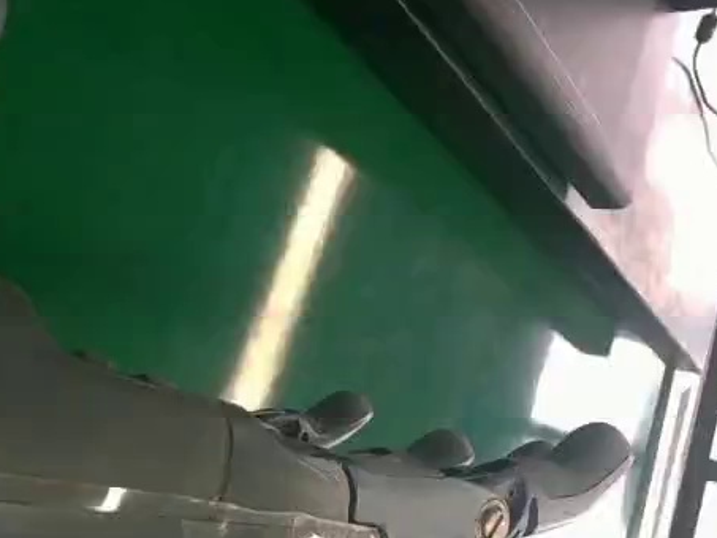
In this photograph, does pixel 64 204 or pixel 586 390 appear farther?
pixel 586 390

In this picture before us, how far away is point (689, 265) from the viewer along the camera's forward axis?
64.1 centimetres

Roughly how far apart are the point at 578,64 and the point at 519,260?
0.191 meters

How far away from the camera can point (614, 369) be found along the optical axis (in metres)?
0.700

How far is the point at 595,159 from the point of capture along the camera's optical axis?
0.411 metres

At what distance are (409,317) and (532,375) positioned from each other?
0.182 meters

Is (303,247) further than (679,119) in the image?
No

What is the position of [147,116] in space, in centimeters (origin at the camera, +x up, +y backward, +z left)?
(6.5, -30.4, 8.8)

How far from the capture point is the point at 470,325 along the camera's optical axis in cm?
49.7

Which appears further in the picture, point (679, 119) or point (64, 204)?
point (679, 119)

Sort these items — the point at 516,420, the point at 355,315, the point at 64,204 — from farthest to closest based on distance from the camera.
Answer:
the point at 516,420, the point at 355,315, the point at 64,204

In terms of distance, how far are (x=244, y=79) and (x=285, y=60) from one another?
0.028 metres

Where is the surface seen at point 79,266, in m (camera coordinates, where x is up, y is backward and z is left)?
(0.001, -0.290, 0.110)

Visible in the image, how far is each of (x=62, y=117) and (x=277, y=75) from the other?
0.109 meters

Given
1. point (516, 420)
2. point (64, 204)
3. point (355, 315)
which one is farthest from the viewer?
point (516, 420)

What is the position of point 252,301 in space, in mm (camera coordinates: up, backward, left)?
(-16, -354, 52)

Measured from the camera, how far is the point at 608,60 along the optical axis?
0.405 metres

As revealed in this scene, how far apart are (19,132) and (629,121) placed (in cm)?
34.9

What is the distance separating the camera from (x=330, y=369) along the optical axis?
39.8 centimetres

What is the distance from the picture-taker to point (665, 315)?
1.979ft

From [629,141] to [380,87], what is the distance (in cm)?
17.3

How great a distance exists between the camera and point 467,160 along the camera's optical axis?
44.9cm

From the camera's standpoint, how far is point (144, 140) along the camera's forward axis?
30.4 centimetres
